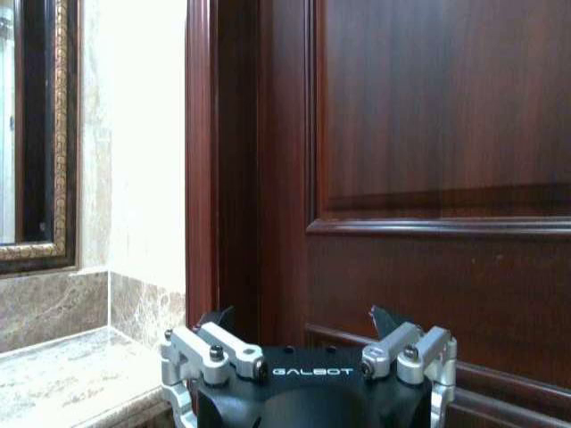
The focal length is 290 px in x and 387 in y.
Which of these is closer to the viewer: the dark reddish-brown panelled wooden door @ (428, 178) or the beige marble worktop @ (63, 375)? The dark reddish-brown panelled wooden door.
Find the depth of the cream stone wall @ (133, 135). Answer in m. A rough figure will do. 0.75 m.
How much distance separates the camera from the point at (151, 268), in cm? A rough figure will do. 66 cm.
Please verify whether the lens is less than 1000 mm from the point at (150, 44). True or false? True.
